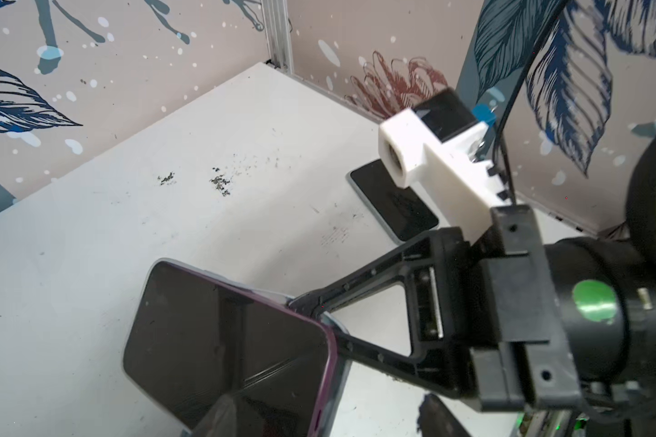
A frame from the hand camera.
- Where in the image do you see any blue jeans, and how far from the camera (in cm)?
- I don't see any blue jeans in this image.
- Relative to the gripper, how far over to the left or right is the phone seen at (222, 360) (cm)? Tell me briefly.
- From here, 5.2 cm left.
